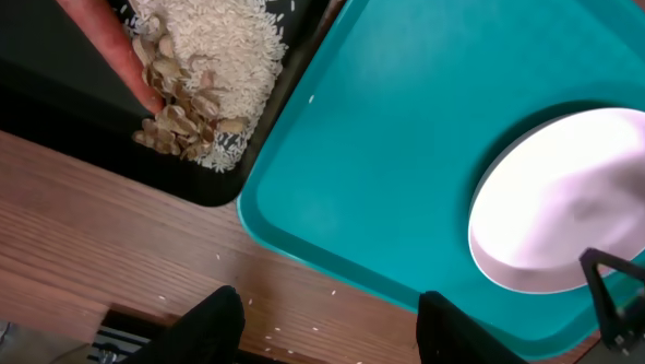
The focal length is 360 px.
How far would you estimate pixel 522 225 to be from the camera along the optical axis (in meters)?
0.328

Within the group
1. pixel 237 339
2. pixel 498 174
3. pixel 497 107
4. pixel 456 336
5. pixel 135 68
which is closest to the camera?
pixel 456 336

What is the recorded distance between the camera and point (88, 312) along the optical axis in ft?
1.173

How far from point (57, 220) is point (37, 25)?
0.159 meters

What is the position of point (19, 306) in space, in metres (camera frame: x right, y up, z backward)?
(-0.295, -0.121, -0.350)

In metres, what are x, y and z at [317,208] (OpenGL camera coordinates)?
(-0.004, -0.023, -0.311)

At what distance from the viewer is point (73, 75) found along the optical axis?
254 mm

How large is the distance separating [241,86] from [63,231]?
21.1 cm

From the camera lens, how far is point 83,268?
33.3 centimetres

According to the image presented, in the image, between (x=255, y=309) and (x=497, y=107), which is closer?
(x=497, y=107)

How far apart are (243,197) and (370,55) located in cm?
14.8

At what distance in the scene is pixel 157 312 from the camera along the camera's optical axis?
0.362 meters

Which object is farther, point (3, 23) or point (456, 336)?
point (3, 23)

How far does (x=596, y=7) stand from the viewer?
0.785 feet

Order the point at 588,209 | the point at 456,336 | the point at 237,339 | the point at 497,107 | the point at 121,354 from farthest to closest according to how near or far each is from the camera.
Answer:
the point at 121,354 > the point at 588,209 > the point at 497,107 > the point at 237,339 > the point at 456,336

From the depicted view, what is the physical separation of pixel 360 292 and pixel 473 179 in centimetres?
15.8

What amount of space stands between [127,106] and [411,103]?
214 mm

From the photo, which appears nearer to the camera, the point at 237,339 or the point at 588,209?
the point at 237,339

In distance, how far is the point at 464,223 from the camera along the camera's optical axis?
0.326 m

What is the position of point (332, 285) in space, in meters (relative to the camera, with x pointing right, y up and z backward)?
(0.010, -0.104, -0.357)

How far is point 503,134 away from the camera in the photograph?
28.6 centimetres

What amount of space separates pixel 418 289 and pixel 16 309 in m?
0.398

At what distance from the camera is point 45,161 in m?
0.284
